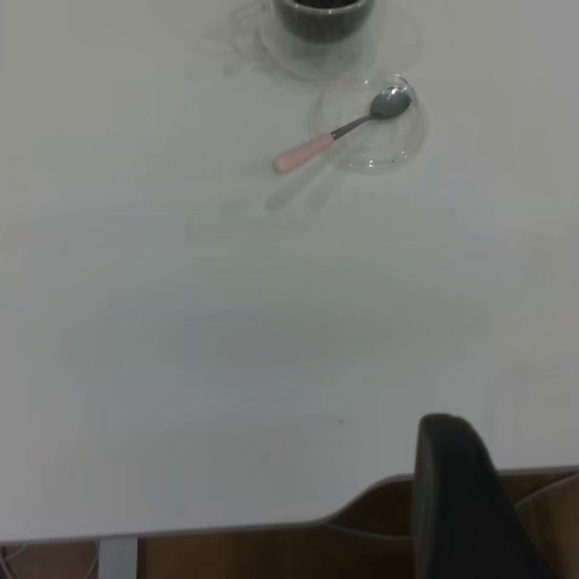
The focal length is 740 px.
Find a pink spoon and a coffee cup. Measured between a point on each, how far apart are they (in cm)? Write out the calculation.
Pink spoon: pixel (340, 135), depth ≈ 56.3 cm
Coffee cup: pixel (325, 24), depth ≈ 54.3 cm
Difference in the image plane ≈ 7.7 cm
Depth difference = 56.3 - 54.3 = 2.0 cm
Straight-line distance = √(difference in the image plane² + depth difference²) = √(7.7² + 2.0²) = 8.0 cm
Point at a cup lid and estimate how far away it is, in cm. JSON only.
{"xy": [389, 147], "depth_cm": 56.0}
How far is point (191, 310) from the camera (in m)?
0.507
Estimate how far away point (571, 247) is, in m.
0.524
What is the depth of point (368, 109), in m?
0.575
